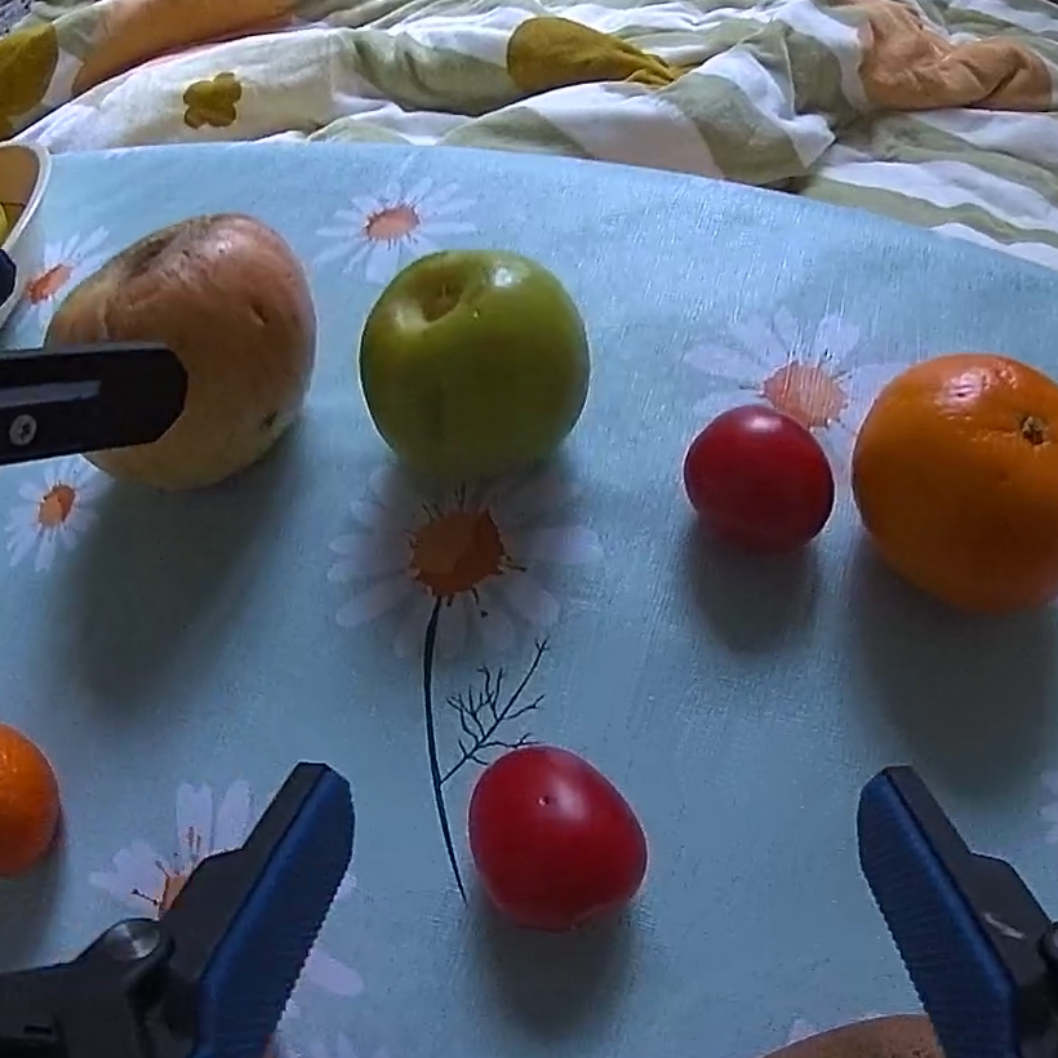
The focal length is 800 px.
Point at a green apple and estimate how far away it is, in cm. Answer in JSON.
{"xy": [471, 346], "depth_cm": 15.3}
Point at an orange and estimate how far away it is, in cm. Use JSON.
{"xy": [981, 469], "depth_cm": 13.9}
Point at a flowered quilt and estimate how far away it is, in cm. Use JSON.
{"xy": [894, 56], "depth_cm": 57.4}
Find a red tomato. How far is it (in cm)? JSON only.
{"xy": [558, 848], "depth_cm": 12.8}
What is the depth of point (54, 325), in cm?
14.9
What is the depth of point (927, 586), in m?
0.16
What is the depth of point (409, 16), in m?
0.66
